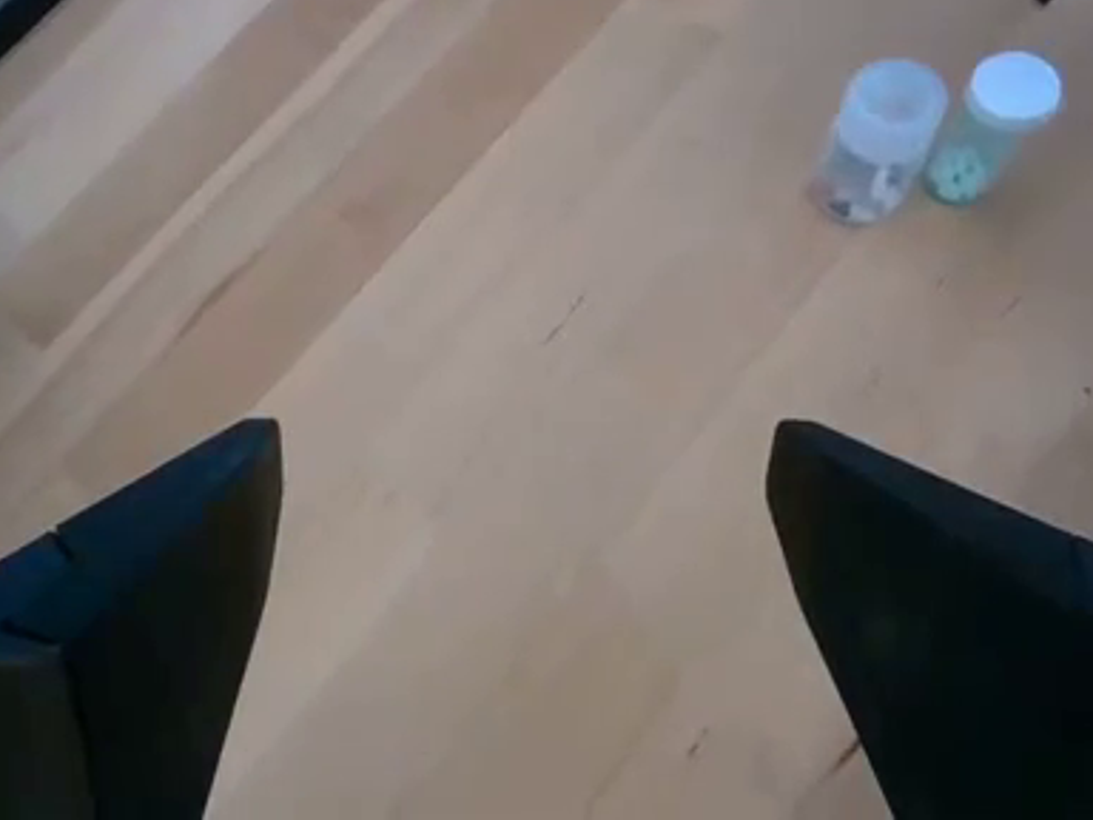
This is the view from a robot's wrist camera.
Does dragging the white lid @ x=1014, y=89 leftward take it away from the middle of the image? no
To set a cup down right next to the white lid, which side of the image should it go on, right or left? right
